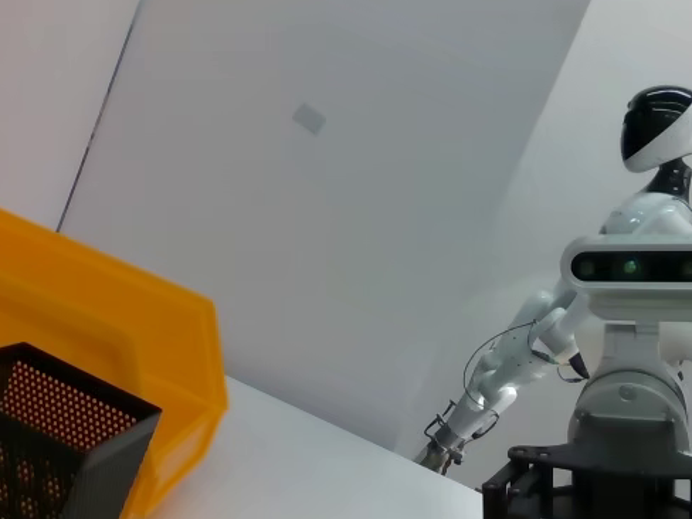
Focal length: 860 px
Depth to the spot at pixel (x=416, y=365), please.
About 34.1 inches

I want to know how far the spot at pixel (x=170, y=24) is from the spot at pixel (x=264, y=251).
About 9.5 inches

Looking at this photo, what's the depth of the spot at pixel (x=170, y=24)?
About 33.7 inches

